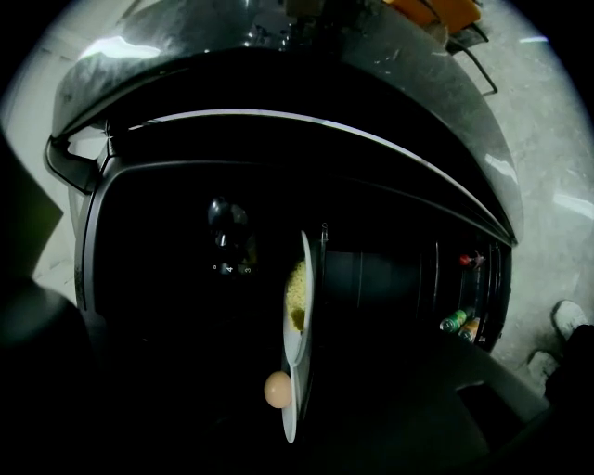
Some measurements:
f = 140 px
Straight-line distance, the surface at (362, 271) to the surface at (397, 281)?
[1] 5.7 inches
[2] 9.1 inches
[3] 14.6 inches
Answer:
1
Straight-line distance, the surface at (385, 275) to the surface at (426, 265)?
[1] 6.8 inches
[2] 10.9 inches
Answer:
1
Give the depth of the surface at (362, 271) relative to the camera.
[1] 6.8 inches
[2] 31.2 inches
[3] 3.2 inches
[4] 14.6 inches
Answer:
4
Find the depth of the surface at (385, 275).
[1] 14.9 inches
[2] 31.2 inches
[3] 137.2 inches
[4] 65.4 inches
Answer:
1
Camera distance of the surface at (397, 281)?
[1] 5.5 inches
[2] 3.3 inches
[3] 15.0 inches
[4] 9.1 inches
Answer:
3
